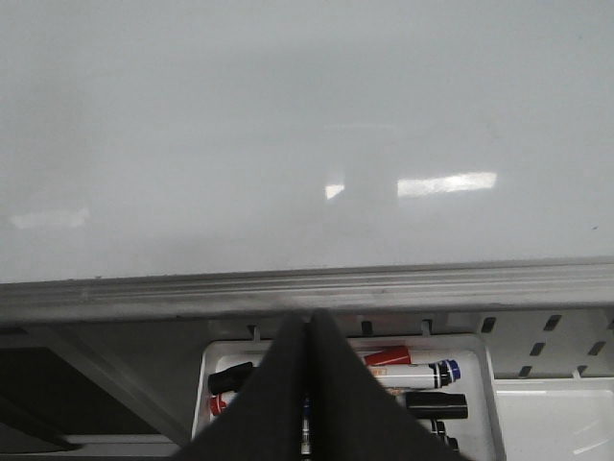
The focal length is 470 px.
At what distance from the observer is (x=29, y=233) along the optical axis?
21.7cm

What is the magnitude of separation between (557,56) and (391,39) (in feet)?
0.199

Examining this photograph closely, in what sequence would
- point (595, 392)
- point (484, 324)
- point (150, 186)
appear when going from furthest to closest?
point (595, 392)
point (484, 324)
point (150, 186)

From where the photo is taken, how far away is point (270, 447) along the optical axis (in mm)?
63

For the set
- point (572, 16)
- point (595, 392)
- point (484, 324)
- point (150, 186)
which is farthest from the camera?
point (595, 392)

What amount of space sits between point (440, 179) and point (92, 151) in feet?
0.485

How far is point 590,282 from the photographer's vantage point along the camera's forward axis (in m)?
0.180

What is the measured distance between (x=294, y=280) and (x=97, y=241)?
91 mm

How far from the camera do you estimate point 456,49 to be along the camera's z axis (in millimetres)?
179

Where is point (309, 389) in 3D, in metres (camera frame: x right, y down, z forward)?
(0.000, 0.034, 0.094)

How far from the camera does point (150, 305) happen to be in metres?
0.205

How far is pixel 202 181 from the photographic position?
0.657 ft

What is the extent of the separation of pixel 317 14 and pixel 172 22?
5.9cm

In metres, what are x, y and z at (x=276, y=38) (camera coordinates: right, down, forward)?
(-0.014, -0.072, 0.187)

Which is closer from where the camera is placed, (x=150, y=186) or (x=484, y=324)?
(x=150, y=186)

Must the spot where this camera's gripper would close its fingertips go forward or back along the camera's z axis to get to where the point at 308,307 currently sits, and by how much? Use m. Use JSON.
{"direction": "forward", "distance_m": 0.079}

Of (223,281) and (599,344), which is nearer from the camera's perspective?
(223,281)

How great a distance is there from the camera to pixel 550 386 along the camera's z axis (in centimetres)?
36.2

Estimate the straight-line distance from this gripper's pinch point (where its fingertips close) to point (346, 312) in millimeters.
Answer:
80

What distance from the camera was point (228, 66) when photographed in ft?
0.629

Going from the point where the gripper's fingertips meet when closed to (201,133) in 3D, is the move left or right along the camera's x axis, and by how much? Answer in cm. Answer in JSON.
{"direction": "left", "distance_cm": 4.6}

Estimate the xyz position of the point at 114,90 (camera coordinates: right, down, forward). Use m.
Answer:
(-0.083, -0.055, 0.200)

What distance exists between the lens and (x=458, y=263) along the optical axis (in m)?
0.188

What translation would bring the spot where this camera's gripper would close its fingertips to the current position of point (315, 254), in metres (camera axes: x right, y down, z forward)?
(0.001, -0.018, 0.079)

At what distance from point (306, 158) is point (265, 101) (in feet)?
0.094

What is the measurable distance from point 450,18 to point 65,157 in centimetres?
16.9
